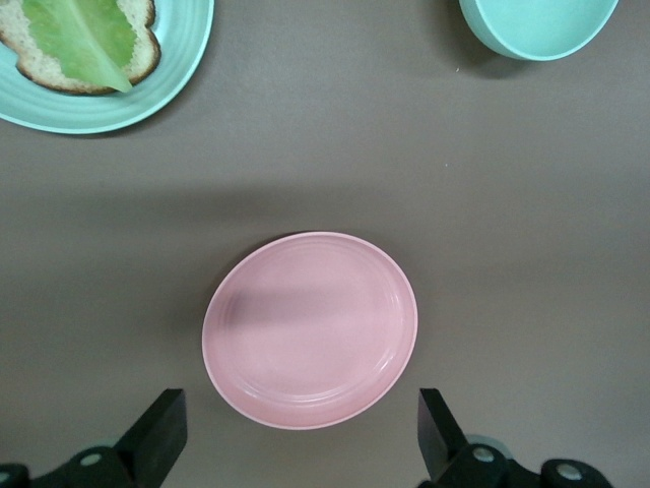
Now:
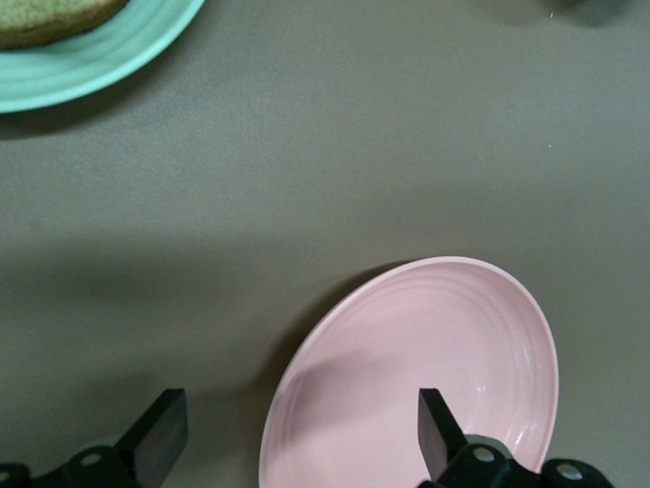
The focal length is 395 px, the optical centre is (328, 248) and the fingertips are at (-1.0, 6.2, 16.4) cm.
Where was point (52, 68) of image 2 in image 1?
[115, 105]
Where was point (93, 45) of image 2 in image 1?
[136, 92]
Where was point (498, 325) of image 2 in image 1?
[379, 279]
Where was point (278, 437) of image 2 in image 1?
[220, 323]
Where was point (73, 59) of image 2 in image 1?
[126, 100]
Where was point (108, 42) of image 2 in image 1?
[143, 91]
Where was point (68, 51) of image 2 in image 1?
[124, 95]
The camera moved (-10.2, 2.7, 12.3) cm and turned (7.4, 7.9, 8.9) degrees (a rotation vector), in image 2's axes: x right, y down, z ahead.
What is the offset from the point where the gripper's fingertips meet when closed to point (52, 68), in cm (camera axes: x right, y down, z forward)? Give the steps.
In image 1: (115, 105)
Lens distortion: small
Without the rotation = (115, 105) rotated by (-7.4, -7.9, -8.9) degrees = (30, 190)
Disparity in y = 190 − 68 = 122 px
Pixels from centre = 190 − 248 = -58 px
Depth = (focal length × move down − pixels from centre × move ahead) ÷ disparity = (395 × 2.7 − (-58) × 12.3) ÷ 122 = (1066.5 − (-713.4)) ÷ 122 = 1779.9 ÷ 122 = 14.6 cm
Right of the camera = (x − centre x) × depth ÷ focal length = (52 − 328) × 14.6 ÷ 395 = -10.2 cm
Down from the camera = (y − centre y) × depth ÷ focal length = (68 − 248) × 14.6 ÷ 395 = -6.7 cm
From the fingertips = (right, down, depth) − fingertips = (-10.2, -6.7, 14.6) − (-1.0, 6.2, 16.4) = (-9.2, -12.9, -1.8) cm
Between the fingers? no
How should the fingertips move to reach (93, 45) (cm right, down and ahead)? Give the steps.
In image 1: (136, 92)
Lens distortion: small
Without the rotation = (136, 92) rotated by (-7.4, -7.9, -8.9) degrees = (53, 175)
Disparity in y = 175 − 45 = 130 px
Pixels from centre = 175 − 248 = -73 px
Depth = (focal length × move down − pixels from centre × move ahead) ÷ disparity = (395 × 2.7 − (-73) × 12.3) ÷ 130 = (1066.5 − (-897.9)) ÷ 130 = 1964.4 ÷ 130 = 15.1 cm
Right of the camera = (x − centre x) × depth ÷ focal length = (93 − 328) × 15.1 ÷ 395 = -9.0 cm
Down from the camera = (y − centre y) × depth ÷ focal length = (45 − 248) × 15.1 ÷ 395 = -7.8 cm
From the fingertips = (right, down, depth) − fingertips = (-9.0, -7.8, 15.1) − (-1.0, 6.2, 16.4) = (-8.0, -14.0, -1.3) cm
Between the fingers? no
